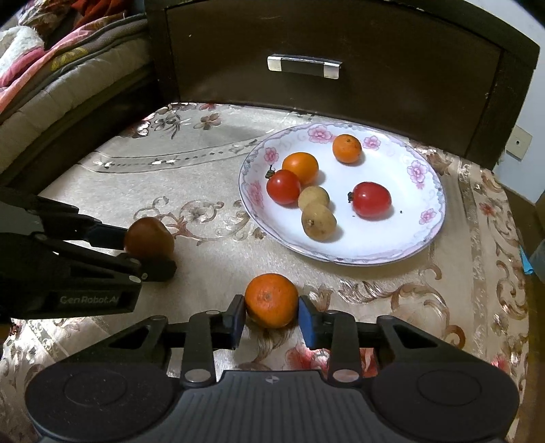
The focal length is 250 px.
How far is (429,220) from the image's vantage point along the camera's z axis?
17.4cm

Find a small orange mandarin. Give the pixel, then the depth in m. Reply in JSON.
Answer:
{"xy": [271, 300], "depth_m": 0.128}

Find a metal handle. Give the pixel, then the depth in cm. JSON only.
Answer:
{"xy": [304, 66], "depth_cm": 24.4}

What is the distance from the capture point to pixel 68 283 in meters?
0.07

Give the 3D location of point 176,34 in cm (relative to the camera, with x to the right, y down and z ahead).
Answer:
(-15.0, -31.5, 26.8)

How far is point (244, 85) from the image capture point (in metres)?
0.31

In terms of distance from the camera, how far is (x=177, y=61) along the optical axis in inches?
12.17

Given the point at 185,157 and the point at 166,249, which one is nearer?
the point at 166,249

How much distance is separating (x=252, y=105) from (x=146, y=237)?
26.7 centimetres

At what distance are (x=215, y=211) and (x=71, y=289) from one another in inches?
6.46

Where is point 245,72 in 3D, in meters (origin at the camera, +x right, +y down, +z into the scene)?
(-0.040, -0.232, 0.292)

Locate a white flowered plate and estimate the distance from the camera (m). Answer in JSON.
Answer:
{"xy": [391, 163], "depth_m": 0.234}

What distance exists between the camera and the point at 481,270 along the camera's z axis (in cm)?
16.9

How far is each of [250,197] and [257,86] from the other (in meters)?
0.21

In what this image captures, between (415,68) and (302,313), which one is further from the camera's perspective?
(415,68)

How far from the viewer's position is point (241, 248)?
0.667ft

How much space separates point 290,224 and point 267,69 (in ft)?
0.74

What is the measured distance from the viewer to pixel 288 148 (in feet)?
0.82

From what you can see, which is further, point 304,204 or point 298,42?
point 298,42

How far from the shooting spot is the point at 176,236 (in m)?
0.21
